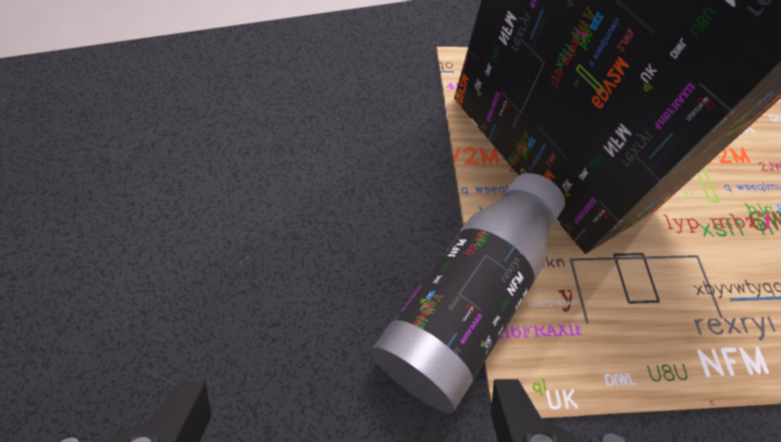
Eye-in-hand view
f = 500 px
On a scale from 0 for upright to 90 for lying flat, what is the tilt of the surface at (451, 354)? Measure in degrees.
69°
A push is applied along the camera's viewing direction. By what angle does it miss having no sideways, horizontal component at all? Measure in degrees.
29°
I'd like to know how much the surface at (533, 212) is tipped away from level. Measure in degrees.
23°
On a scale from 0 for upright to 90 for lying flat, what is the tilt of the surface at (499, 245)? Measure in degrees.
87°
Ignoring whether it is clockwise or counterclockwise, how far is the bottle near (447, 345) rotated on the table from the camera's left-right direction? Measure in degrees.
54°
